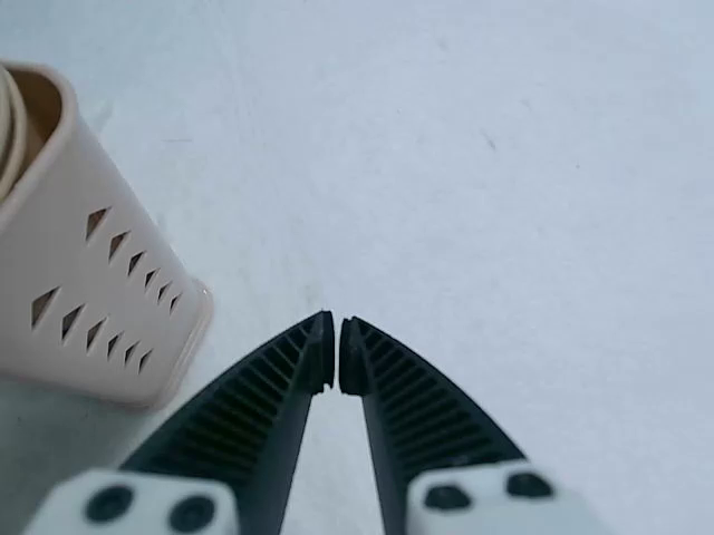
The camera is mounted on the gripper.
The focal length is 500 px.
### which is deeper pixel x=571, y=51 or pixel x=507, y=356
Pixel x=571, y=51.

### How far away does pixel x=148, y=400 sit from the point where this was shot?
About 0.233 meters.

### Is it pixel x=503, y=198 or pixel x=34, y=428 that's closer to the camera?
Pixel x=34, y=428.

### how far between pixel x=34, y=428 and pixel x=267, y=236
About 0.146 meters.

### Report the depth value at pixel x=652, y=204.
About 0.312 meters.

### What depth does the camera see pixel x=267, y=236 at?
About 0.286 meters.

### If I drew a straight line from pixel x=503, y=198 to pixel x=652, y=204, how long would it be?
About 0.093 meters.

